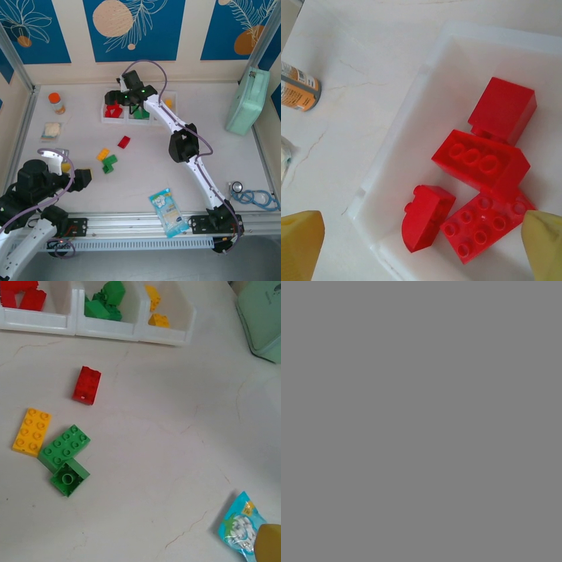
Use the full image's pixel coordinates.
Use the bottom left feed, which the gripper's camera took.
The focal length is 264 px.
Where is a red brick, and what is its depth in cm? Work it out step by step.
Pixel: (87, 385)
Endpoints: (76, 382), (97, 388)
Apparent size = sqrt((97 - 76)^2 + (388 - 382)^2) = 22 px
Actual size ≈ 3.1 cm
Distance from the camera = focal length * actual size / apparent size = 264 * 3.1 / 22 = 37.2 cm
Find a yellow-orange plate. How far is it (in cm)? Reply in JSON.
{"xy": [31, 432], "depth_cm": 33.2}
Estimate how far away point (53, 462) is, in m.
0.318
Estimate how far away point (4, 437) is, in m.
0.327
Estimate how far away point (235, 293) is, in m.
0.821
